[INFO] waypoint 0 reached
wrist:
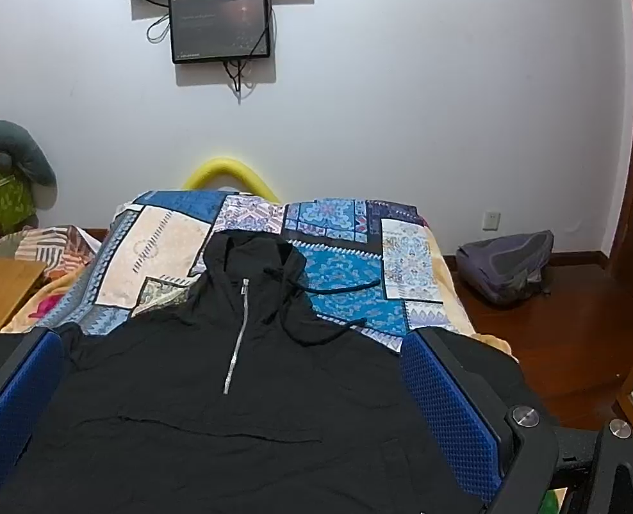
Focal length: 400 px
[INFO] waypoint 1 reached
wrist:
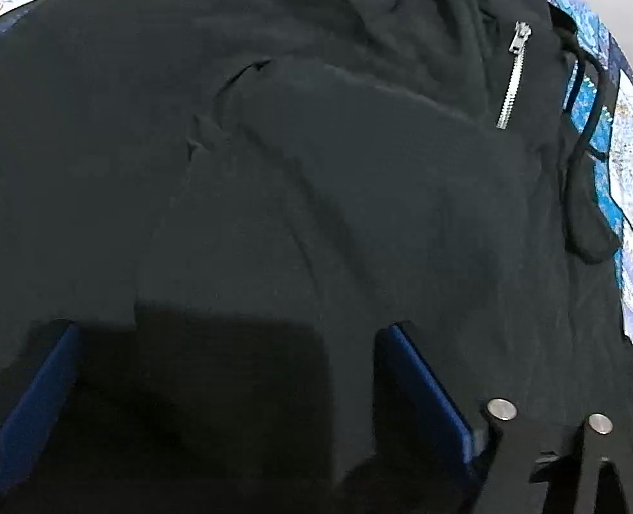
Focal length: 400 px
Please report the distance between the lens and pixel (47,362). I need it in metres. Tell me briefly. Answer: The scene depth at pixel (47,362) is 0.08 meters.
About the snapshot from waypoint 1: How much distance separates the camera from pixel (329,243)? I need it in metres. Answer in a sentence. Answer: From where the picture was taken, pixel (329,243) is about 0.15 meters away.
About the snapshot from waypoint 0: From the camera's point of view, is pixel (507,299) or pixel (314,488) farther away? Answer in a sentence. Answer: Between pixel (314,488) and pixel (507,299), the greater distance from the camera belongs to pixel (507,299).
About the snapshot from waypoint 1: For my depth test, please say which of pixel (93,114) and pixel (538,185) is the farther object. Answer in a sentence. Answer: Seen from the camera, of pixel (93,114) and pixel (538,185) the further one is pixel (538,185).
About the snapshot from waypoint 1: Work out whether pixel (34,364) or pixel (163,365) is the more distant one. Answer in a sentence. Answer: Of the pair pixel (34,364) and pixel (163,365), the one farther out is pixel (163,365).
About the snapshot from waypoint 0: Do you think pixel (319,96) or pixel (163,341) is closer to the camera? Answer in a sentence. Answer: Of pixel (163,341) and pixel (319,96), the one nearer the lens is pixel (163,341).
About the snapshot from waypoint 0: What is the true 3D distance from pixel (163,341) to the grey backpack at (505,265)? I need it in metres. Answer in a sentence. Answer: Measured point to point, pixel (163,341) and the grey backpack at (505,265) are 1.43 meters apart.
